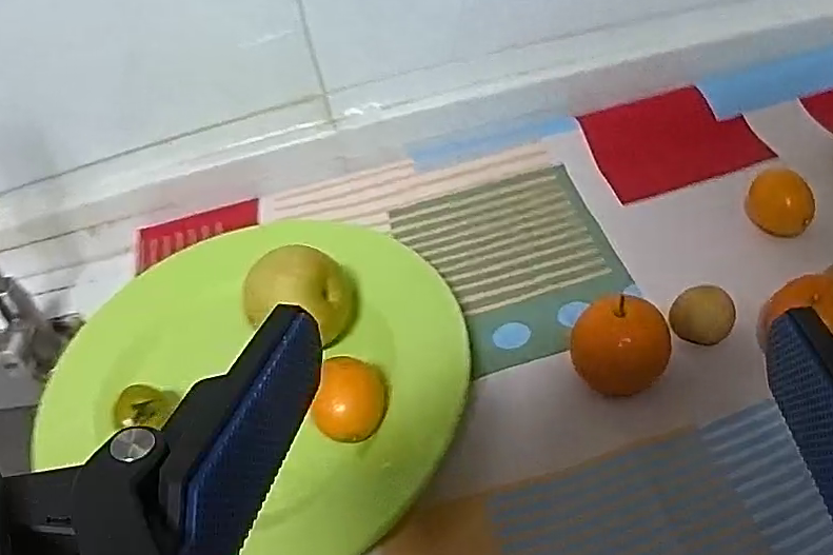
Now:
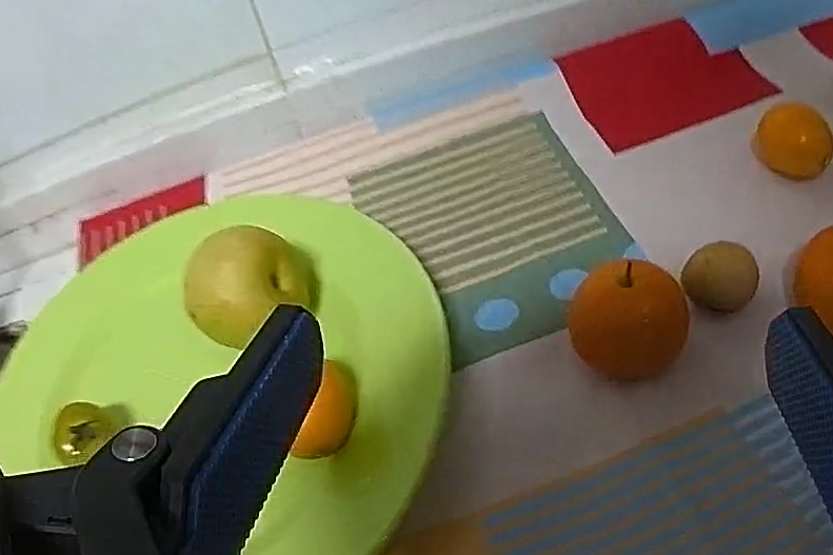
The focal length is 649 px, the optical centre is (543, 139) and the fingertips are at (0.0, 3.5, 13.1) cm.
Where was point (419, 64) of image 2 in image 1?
[457, 114]
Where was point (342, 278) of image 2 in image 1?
[380, 296]
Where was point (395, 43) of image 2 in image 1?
[436, 94]
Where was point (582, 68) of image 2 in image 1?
[601, 127]
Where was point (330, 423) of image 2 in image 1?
[361, 415]
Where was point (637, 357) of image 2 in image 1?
[625, 378]
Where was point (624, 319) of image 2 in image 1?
[616, 345]
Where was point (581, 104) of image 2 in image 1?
[598, 159]
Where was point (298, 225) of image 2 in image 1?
[343, 249]
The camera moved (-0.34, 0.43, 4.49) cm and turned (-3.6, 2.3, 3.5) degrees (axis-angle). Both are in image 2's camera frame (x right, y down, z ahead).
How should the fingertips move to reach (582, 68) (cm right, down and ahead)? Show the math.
Match in image 1: (601, 127)
Lens distortion: small
With the camera's turn undone = (601, 127) rotated by (3.6, -2.3, -3.5) degrees = (573, 83)
Shift in y = 83 − 68 = 15 px
Pixels from centre = 83 − 139 = -56 px
Depth = (focal length × move down − pixels from centre × move ahead) / shift = (649 × 0.43 − (-56) × 4.49) / 15 = (279.07 − (-251.44)) / 15 = 530.51 / 15 = 35.4 cm
Right of the camera = (x − centre x) × depth / focal length = (582 − 543) × 35.4 / 649 = 2.1 cm
Down from the camera = (y − centre y) × depth / focal length = (68 − 139) × 35.4 / 649 = -3.9 cm
From the fingertips = (right, down, depth) − fingertips = (2.1, -3.9, 35.4) − (0.0, 3.5, 13.1) = (2.1, -7.4, 22.3) cm
Between the fingers? no
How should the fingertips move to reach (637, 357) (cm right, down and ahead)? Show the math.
Match in image 1: (625, 378)
Lens distortion: too large to triangulate
Depth ≈ 19.7 cm
Right of the camera ≈ 3.0 cm
Down from the camera ≈ 6.9 cm
From the fingertips = (right, down, depth) − fingertips = (3.0, 6.9, 19.7) − (0.0, 3.5, 13.1) = (3.0, 3.4, 6.6) cm
Between the fingers? no
